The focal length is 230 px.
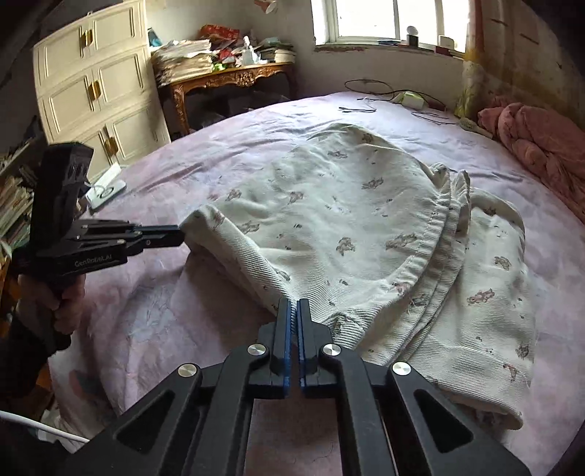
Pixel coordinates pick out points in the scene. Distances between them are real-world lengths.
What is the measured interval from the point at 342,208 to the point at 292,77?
152.1cm

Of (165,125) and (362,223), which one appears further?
(165,125)

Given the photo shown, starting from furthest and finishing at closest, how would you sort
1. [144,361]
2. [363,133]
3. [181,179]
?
[181,179] → [363,133] → [144,361]

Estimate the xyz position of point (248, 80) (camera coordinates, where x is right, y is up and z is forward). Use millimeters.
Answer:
(-248, 945, 1006)

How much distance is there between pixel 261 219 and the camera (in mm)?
205

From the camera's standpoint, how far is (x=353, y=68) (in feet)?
3.245

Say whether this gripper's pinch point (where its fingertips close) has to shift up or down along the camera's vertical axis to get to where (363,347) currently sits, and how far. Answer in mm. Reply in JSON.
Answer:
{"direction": "down", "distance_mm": 22}

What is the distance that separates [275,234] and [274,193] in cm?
5.5

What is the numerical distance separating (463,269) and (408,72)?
1246 mm

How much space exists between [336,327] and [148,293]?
0.623 ft

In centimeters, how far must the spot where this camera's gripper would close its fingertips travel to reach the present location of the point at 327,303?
2.6

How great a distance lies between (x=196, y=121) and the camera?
3.963 ft

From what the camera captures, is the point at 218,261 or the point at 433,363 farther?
the point at 218,261

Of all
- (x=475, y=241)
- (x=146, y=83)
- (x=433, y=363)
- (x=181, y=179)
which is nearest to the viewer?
(x=433, y=363)

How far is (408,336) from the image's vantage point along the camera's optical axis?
4.80 inches

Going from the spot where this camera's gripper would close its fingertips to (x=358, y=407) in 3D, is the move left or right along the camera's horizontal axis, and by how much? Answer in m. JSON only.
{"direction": "right", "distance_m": 0.017}

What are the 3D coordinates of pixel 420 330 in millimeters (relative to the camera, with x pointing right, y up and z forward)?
(86, -56, 128)

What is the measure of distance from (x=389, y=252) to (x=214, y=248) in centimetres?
14.4

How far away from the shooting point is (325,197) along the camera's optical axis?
215 millimetres

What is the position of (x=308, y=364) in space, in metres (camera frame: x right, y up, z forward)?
(0.006, -0.041, 0.072)

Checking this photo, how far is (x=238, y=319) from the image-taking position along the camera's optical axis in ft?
0.586

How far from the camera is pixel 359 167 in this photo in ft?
0.784

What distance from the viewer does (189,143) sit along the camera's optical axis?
21.44 inches

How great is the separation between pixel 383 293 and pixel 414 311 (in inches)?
1.03

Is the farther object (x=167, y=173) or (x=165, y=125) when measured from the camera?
(x=165, y=125)

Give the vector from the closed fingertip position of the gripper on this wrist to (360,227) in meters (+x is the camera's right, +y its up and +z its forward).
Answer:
(0.058, 0.054, 0.060)

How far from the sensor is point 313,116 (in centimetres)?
62.0
